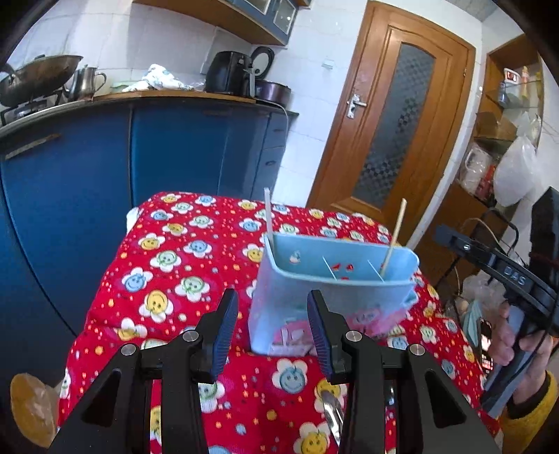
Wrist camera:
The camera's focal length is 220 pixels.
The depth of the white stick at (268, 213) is 17.4 centimetres.
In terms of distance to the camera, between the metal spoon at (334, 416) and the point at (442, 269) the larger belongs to the point at (442, 269).
